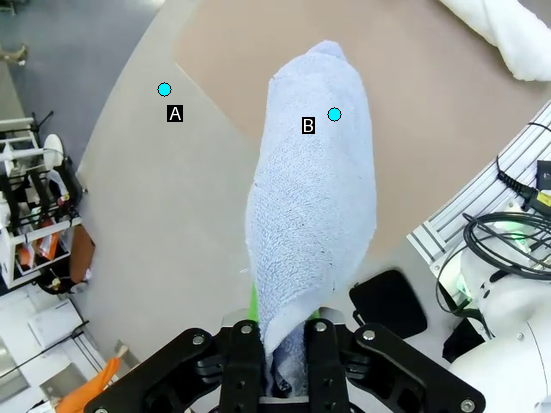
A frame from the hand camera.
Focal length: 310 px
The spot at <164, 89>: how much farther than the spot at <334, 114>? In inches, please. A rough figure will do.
By about 58 inches.

